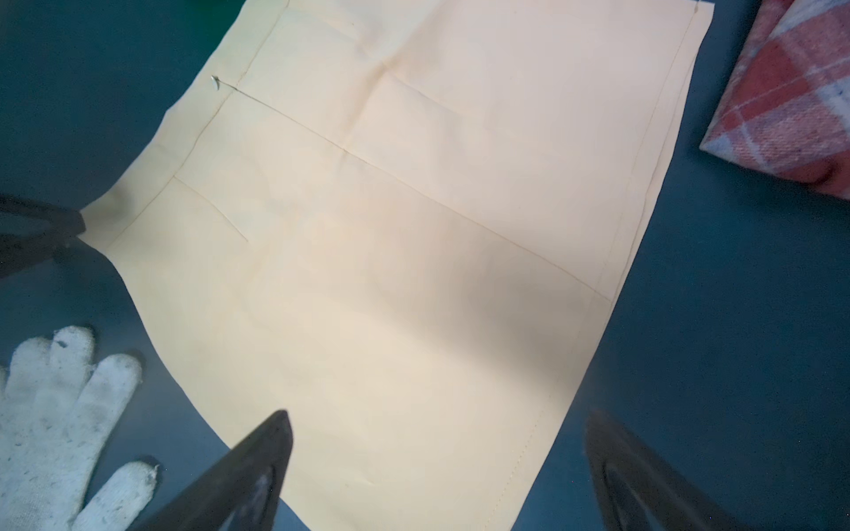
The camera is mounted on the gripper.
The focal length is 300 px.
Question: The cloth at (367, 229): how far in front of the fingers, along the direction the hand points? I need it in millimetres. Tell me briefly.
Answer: 157mm ahead.

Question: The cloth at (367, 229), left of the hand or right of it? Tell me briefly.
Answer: Going by the photo, left.

